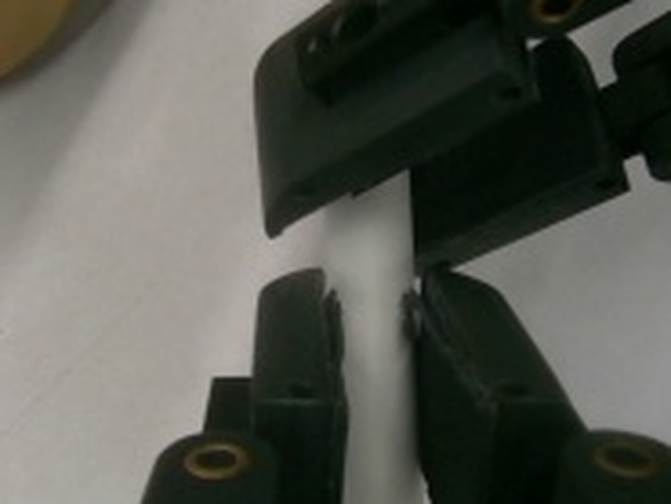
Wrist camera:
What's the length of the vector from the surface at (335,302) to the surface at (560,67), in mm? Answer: 49 millimeters
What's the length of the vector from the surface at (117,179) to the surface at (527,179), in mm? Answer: 92 millimeters
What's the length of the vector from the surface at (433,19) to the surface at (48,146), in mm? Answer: 105 millimeters
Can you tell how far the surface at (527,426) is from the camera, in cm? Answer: 7.2 centimeters
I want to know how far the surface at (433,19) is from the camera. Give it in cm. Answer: 9.0 centimeters
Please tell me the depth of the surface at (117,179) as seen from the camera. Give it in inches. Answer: 6.5 inches
